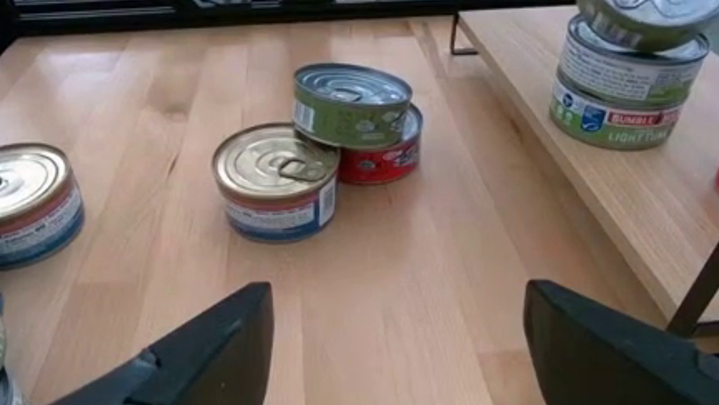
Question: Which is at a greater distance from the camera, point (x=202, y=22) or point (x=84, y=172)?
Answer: point (x=202, y=22)

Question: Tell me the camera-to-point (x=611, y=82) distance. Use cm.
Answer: 34.1 cm

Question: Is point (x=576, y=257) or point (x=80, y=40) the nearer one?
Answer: point (x=576, y=257)

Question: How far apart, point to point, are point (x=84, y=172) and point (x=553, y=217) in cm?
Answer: 35.9 cm

